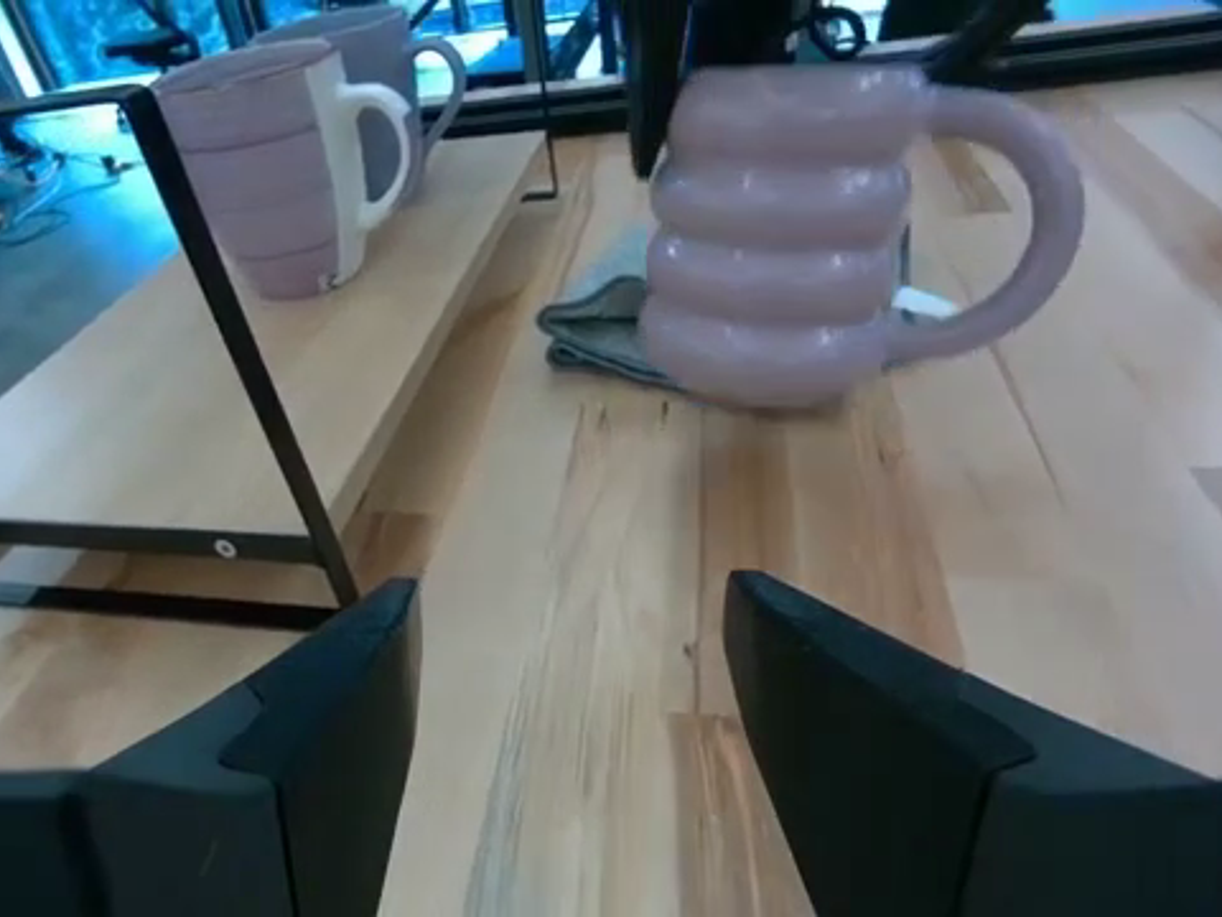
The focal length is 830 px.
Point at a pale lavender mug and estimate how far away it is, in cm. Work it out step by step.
Position in the image: (775, 327)
Edge pixels: (863, 67), (863, 378)
Apparent span = 378 - 67 = 311 px
Physical span ≈ 9.6 cm
Distance from the camera = focal length * physical span / apparent span = 830 * 9.6 / 311 = 25.6 cm
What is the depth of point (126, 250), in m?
3.150
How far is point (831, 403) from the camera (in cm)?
34.8
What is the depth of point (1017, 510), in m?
0.283
